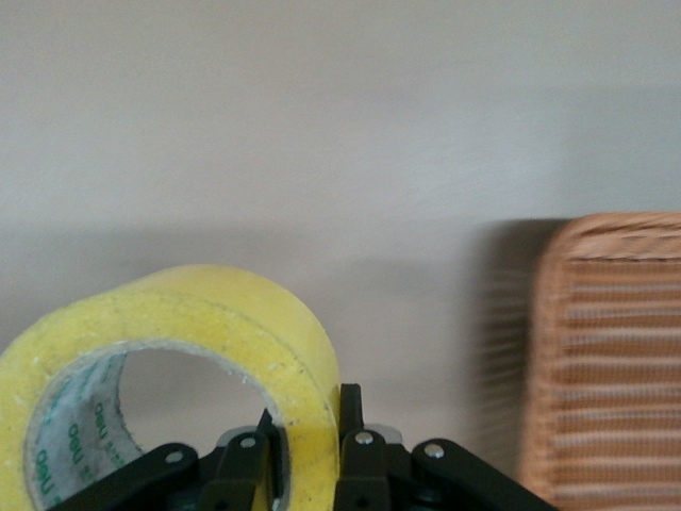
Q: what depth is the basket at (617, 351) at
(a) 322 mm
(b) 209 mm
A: (a)
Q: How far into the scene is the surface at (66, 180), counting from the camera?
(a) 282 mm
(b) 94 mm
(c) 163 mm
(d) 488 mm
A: (a)
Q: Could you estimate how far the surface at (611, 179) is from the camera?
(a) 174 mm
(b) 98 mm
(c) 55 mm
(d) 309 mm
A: (d)
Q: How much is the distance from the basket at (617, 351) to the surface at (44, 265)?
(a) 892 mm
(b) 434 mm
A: (b)
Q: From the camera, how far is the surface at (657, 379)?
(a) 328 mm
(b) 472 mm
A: (a)
